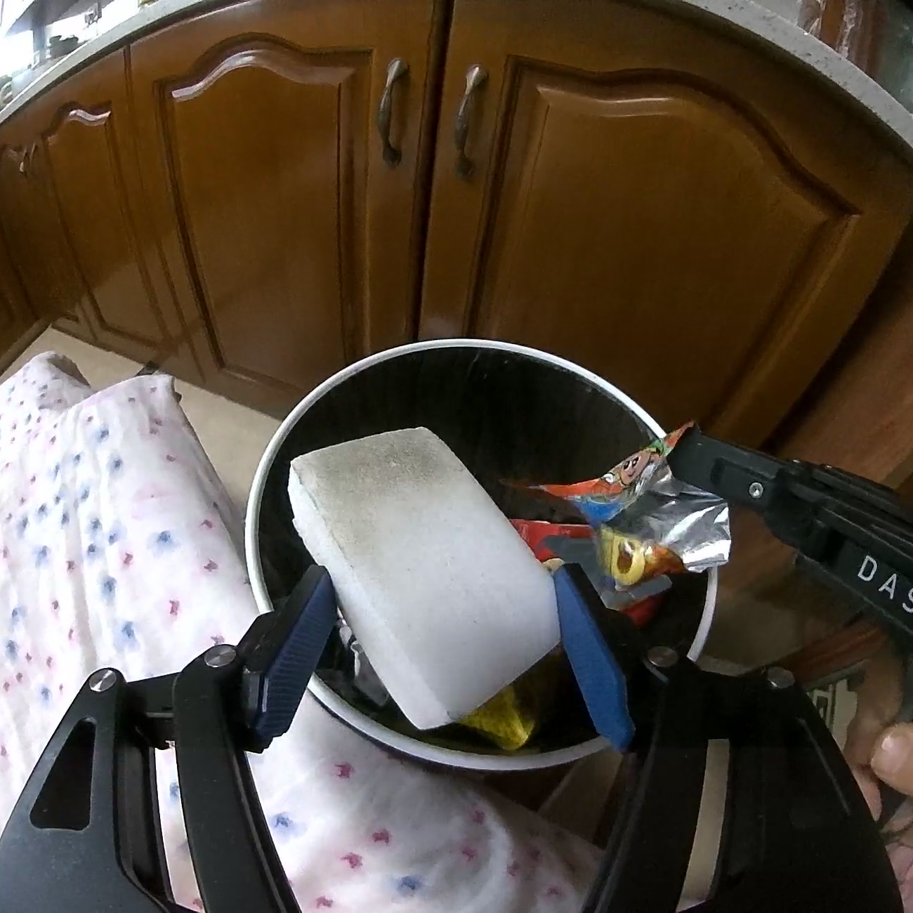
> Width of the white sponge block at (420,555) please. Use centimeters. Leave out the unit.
5.2
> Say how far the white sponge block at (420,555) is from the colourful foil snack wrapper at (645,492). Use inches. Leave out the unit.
3.3
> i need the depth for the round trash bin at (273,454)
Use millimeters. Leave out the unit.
170
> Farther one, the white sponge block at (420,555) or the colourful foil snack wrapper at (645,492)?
colourful foil snack wrapper
